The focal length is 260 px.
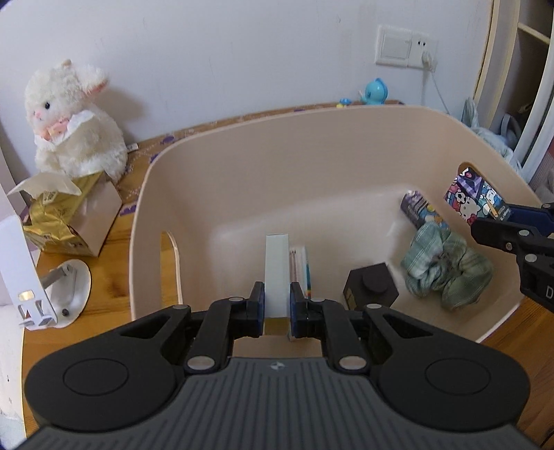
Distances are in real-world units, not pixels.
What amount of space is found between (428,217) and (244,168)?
7.90 inches

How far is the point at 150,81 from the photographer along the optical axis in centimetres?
35.6

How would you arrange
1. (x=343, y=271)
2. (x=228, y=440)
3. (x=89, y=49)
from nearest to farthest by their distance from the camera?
(x=228, y=440) < (x=343, y=271) < (x=89, y=49)

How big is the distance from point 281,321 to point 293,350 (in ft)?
0.281

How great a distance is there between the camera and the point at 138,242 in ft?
0.433

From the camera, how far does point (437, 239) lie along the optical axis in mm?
195

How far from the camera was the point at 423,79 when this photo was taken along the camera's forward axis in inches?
18.83

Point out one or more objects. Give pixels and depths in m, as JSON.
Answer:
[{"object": "dark hexagonal box", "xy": [371, 286], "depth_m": 0.180}, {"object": "gold tissue box", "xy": [66, 218], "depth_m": 0.220}, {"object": "white plush bunny", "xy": [73, 118], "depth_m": 0.256}, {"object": "tall white box", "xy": [276, 273], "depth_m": 0.146}, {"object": "green checked cloth", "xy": [447, 270], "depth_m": 0.198}, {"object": "small picture book", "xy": [300, 267], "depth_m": 0.193}]

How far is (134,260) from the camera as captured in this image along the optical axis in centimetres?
12.0

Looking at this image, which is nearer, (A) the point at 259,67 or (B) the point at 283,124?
(B) the point at 283,124

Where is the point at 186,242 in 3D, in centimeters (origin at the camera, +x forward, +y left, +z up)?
(21.8, 8.1, -1.4)

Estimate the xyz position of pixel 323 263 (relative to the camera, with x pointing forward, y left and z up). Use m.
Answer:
(0.250, -0.045, -0.036)

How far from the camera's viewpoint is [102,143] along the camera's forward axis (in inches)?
12.38

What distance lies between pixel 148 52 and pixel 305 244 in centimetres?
39.2

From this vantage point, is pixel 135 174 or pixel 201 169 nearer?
pixel 201 169

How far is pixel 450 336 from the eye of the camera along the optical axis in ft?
0.205

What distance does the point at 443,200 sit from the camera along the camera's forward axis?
0.257 m

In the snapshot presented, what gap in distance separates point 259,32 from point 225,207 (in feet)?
1.057
